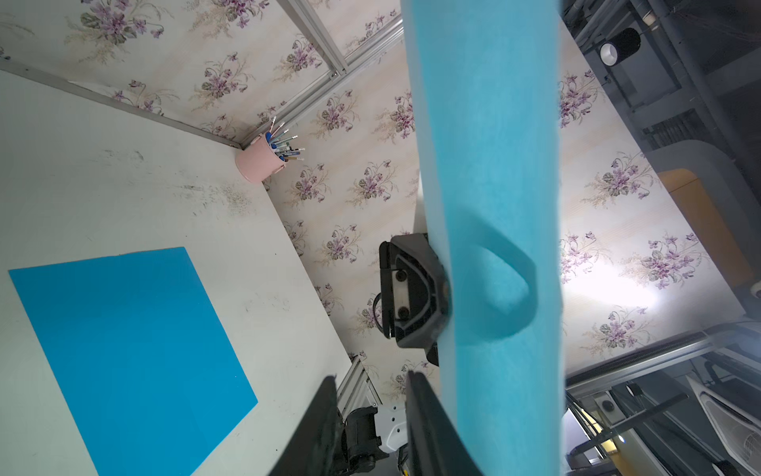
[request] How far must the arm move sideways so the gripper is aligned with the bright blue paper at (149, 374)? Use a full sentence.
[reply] The left/right displacement of the bright blue paper at (149, 374) relative to the tool tip is 0.305 meters left.
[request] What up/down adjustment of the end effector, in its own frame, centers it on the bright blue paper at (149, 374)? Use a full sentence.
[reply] In gripper coordinates, the vertical correction needed to align with the bright blue paper at (149, 374) is 0.231 meters down.
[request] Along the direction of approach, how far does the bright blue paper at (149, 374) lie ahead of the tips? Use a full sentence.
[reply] In the pointing direction, the distance still to close between the jaws and the bright blue paper at (149, 374) is 0.179 meters.
